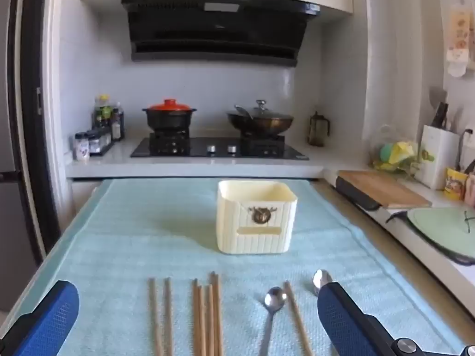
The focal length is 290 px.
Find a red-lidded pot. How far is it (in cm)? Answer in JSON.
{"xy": [169, 116], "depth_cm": 120.6}
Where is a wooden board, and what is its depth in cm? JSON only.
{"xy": [390, 193], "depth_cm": 74.3}
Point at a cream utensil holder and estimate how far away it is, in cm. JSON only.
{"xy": [256, 212], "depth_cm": 56.5}
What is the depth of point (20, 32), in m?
0.741
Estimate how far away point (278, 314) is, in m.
0.437
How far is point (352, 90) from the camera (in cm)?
113.4
